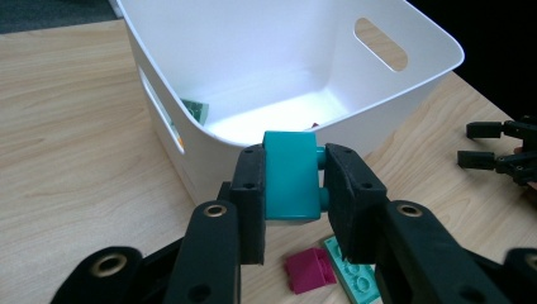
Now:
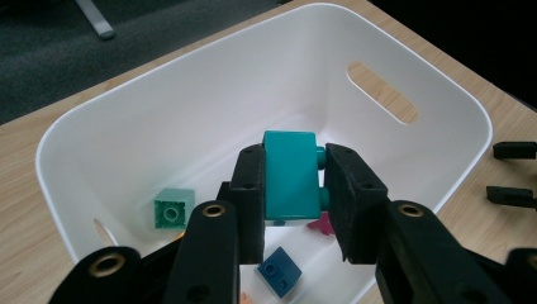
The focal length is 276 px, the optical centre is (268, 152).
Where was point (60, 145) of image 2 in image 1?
out of view
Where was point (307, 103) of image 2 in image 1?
[314, 61]
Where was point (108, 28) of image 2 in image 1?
hidden
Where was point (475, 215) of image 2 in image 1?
[446, 175]
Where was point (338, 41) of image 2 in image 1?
[350, 0]
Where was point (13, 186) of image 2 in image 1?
[48, 78]
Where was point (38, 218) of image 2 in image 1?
[67, 105]
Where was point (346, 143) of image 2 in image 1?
[343, 99]
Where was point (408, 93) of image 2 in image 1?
[401, 42]
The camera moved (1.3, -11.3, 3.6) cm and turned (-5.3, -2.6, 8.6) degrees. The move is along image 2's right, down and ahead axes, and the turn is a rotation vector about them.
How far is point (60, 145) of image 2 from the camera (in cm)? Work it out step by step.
Match in image 1: out of view, so can't triangulate
Depth ≈ 16.2 cm
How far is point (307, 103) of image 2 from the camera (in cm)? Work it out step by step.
Match in image 1: (314, 61)
Lens distortion: small
Corrected for the turn = (314, 61) rotated by (5.3, 2.6, -8.6) degrees = (312, 24)
Disparity in y = 24 - 103 = -79 px
Pixels from centre = 24 - 152 = -128 px
Depth = (focal length * move down - pixels from centre * move ahead) / disparity = (276 * (-11.3) - (-128) * 3.6) / (-79) = (-3118.8 - (-460.8)) / (-79) = -2658 / (-79) = 33.6 cm
